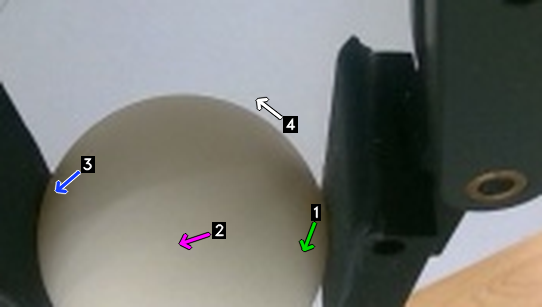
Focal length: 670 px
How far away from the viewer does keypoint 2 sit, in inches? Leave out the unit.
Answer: 3.7
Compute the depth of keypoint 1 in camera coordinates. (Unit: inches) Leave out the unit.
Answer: 4.0
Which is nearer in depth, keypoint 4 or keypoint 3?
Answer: keypoint 3
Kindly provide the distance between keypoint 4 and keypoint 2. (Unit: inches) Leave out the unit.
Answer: 10.2
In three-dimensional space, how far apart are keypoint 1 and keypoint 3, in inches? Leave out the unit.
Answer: 1.5
